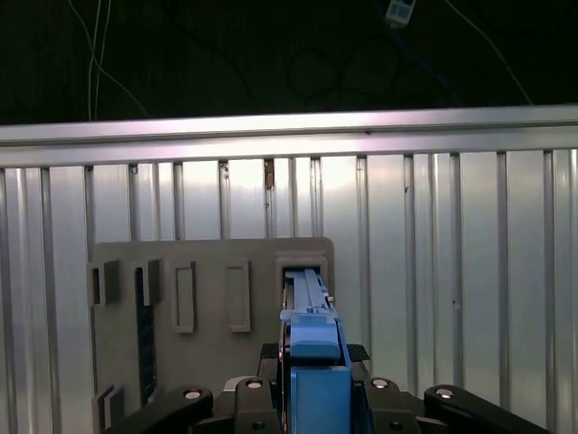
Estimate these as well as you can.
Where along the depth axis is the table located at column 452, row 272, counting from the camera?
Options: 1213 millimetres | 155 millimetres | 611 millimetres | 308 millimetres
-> 308 millimetres
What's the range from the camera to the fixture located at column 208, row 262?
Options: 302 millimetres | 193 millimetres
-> 302 millimetres
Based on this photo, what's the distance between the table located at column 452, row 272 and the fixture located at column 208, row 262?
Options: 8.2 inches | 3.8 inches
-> 8.2 inches
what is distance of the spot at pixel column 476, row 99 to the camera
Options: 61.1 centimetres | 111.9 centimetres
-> 111.9 centimetres
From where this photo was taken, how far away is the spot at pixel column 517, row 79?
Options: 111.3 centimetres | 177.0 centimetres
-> 111.3 centimetres
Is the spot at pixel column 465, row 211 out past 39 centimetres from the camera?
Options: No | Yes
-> No
